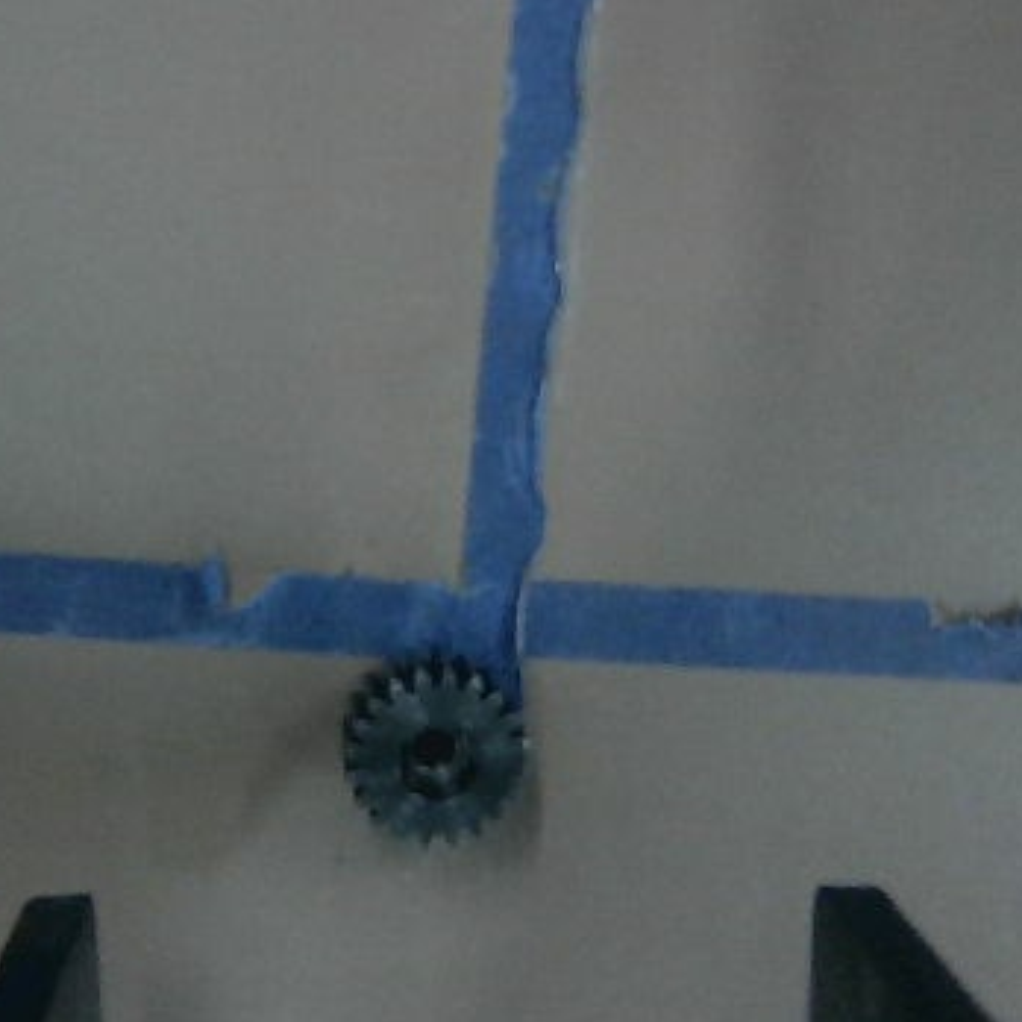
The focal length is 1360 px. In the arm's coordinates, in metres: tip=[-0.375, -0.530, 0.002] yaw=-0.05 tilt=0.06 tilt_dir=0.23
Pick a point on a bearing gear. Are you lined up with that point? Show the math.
Bearing gear: pixel (436, 738)
Going straight down, the gripper lands at: (434, 888)
Error right in the image ≈ 0.000 m
Error up in the image ≈ 0.022 m
Image right, in the arm's axes = (cos(yaw), sin(yaw)) = (cos(-0.05), sin(-0.05)) = (0.999, -0.050)
Image up, in the arm's axes = (-sin(yaw), cos(yaw)) = (0.050, 0.999)
Move = error right × image right + error up × image up = 0.000 × (0.999, -0.050) + 0.022 × (0.050, 0.999) = (0.001, 0.022) m
Goal = tip + move = (-0.375, -0.530) + (0.001, 0.022) = (-0.374, -0.508) m
Length of the move = √(0.001² + 0.022²) = 0.022 m
Lined up (within 0.02 m)? 0.022 ≥ 0.02, so no
